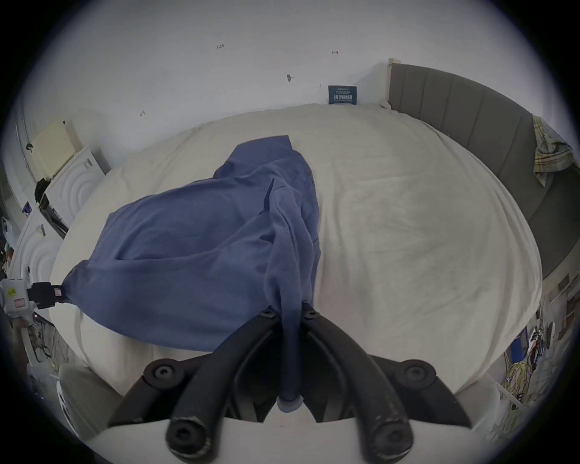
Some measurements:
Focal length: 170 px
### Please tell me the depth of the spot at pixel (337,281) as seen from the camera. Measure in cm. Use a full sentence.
Looking through the camera, the spot at pixel (337,281) is about 20.3 cm away.

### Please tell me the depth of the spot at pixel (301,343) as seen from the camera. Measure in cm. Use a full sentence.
Looking through the camera, the spot at pixel (301,343) is about 8.5 cm away.

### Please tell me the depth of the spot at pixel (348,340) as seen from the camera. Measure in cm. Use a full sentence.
Looking through the camera, the spot at pixel (348,340) is about 6.7 cm away.

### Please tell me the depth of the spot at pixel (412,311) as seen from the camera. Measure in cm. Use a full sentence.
Looking through the camera, the spot at pixel (412,311) is about 16.3 cm away.

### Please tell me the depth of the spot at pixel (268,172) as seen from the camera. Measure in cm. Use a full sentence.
Looking through the camera, the spot at pixel (268,172) is about 29.2 cm away.

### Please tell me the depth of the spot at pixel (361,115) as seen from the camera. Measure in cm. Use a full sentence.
Looking through the camera, the spot at pixel (361,115) is about 57.4 cm away.

